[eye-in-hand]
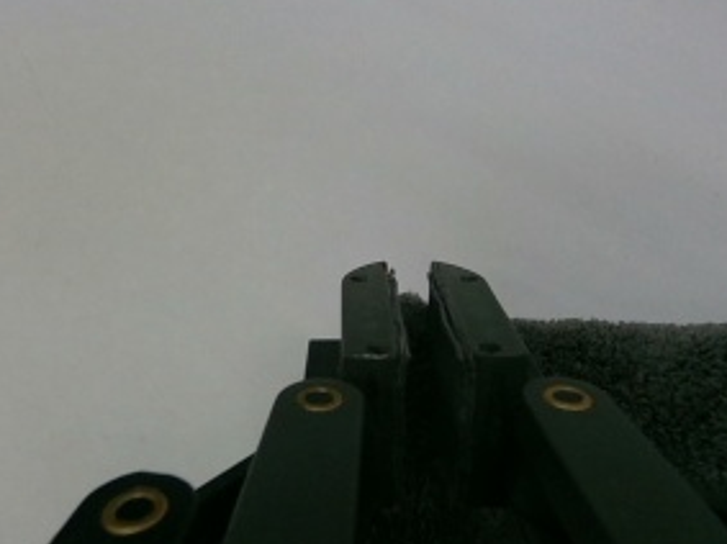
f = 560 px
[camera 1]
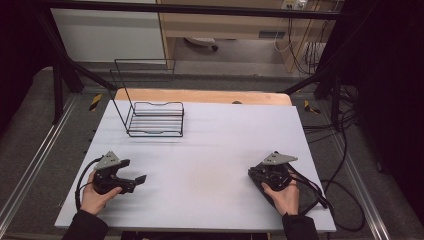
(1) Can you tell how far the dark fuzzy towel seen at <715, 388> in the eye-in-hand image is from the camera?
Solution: about 9.9 centimeters
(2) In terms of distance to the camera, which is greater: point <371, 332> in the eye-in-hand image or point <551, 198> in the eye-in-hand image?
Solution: point <551, 198> in the eye-in-hand image
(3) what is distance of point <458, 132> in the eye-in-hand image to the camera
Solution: about 18.0 centimeters
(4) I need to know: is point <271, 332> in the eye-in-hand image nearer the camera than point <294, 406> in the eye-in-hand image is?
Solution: no
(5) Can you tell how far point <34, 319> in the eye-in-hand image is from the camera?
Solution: about 15.5 centimeters
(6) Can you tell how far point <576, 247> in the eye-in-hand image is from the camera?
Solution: about 15.4 centimeters
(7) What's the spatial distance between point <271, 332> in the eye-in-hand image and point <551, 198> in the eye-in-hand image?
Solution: about 8.9 centimeters
